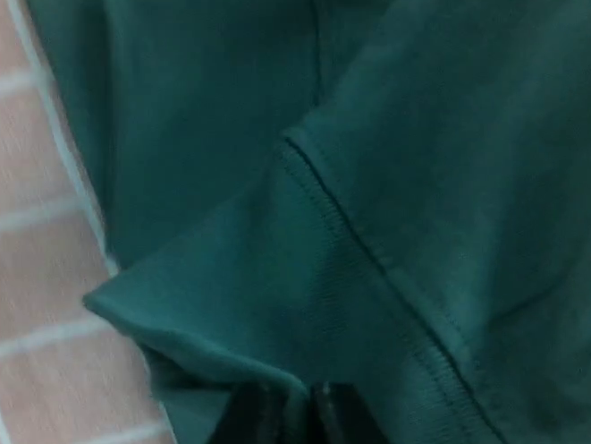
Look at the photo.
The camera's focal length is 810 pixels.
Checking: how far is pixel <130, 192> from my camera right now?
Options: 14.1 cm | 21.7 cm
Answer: 21.7 cm
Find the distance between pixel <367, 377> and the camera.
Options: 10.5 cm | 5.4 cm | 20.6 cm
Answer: 20.6 cm
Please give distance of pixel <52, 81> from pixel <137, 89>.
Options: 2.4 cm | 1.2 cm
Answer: 2.4 cm
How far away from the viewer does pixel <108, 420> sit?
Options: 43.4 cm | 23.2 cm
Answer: 23.2 cm
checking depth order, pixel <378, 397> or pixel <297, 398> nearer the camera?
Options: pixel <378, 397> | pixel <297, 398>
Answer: pixel <297, 398>
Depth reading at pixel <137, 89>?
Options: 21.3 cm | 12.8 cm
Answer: 21.3 cm
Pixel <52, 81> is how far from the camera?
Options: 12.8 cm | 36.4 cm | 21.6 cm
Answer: 21.6 cm
